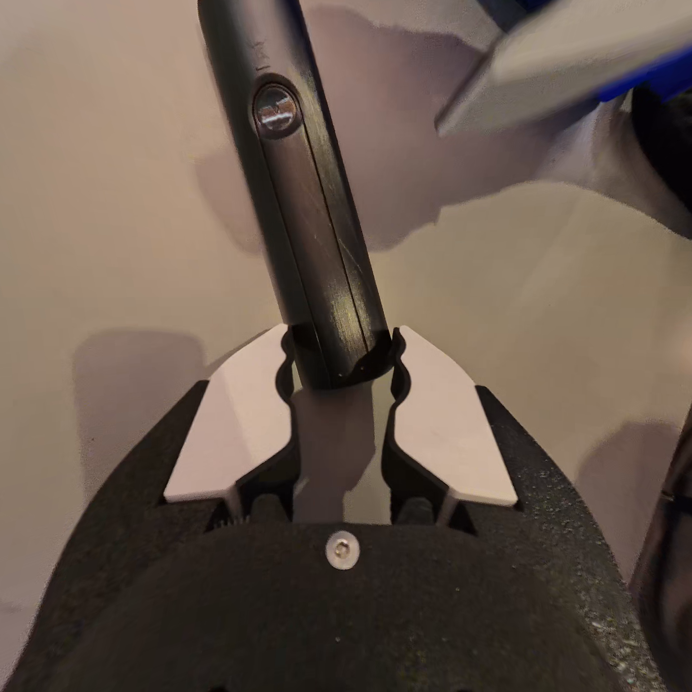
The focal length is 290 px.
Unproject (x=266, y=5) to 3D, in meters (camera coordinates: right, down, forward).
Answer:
(-0.031, -0.132, 0.112)

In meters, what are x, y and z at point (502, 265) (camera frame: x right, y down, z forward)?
(0.101, -0.052, 0.187)

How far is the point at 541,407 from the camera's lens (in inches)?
7.86

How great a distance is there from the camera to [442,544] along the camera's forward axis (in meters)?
0.050

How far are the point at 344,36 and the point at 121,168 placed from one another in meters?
0.132

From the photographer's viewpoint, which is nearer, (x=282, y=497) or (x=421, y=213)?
(x=282, y=497)

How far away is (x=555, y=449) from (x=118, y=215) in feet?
0.943

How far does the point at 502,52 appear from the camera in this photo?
0.065 m

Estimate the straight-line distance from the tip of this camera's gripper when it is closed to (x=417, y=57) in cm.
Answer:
16.3

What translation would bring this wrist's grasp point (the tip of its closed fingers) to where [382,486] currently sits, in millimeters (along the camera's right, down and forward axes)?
(22, 87, 20)

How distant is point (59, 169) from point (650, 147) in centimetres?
37.3

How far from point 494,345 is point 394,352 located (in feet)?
0.308

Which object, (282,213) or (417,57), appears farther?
(417,57)

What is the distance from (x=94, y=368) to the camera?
12.2cm

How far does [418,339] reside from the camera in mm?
116

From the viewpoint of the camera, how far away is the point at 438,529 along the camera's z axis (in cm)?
5.2

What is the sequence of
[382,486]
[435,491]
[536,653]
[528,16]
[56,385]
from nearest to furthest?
[536,653], [435,491], [56,385], [382,486], [528,16]

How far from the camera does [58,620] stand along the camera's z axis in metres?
0.044

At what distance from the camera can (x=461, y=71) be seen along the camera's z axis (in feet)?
0.573

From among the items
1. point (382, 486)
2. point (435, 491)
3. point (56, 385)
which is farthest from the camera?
point (382, 486)

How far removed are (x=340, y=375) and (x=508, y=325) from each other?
127 millimetres

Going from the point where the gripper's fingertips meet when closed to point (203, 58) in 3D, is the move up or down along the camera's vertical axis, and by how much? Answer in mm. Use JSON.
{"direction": "up", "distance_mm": 123}

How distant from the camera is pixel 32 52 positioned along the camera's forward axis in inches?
4.49

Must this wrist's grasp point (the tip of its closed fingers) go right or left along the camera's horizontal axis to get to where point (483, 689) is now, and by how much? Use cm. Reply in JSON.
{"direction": "right", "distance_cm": 1.8}

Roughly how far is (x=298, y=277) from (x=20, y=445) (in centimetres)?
12.9

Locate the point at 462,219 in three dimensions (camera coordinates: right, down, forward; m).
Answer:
(0.071, -0.077, 0.177)

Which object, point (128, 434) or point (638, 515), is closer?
point (128, 434)
